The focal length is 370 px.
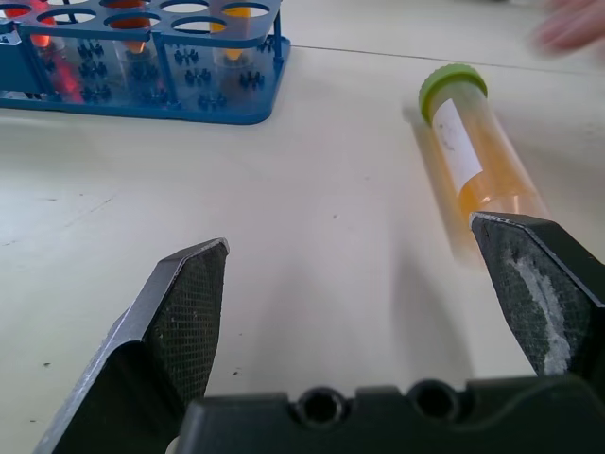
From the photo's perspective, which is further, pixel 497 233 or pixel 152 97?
pixel 152 97

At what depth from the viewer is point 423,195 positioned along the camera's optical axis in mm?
177

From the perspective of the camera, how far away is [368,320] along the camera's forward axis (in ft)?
0.41

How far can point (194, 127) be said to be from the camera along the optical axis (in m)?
0.20

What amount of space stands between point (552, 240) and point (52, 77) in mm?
250

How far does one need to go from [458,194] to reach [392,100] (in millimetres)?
110

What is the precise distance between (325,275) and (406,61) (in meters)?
0.23

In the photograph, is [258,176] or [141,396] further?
[258,176]

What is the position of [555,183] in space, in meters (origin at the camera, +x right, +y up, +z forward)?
(0.131, 0.022, 0.188)

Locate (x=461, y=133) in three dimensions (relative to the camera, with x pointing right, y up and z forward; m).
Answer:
(0.075, 0.043, 0.171)

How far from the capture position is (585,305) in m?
0.06

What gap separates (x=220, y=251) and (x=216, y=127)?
0.12m

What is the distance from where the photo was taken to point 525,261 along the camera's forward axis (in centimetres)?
7.6

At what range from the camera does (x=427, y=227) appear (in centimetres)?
16.1

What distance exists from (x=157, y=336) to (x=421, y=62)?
0.30m

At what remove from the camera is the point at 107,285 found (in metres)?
0.12

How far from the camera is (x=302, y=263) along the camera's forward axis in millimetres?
137

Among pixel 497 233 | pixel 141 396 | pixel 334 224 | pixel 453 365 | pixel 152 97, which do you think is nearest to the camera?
pixel 141 396

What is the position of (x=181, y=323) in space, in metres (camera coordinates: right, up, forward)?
(-0.023, -0.019, 0.072)

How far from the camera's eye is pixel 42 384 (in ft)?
0.33

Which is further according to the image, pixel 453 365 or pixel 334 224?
pixel 334 224

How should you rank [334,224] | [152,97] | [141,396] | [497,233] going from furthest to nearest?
[152,97], [334,224], [497,233], [141,396]

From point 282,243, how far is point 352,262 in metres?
0.03
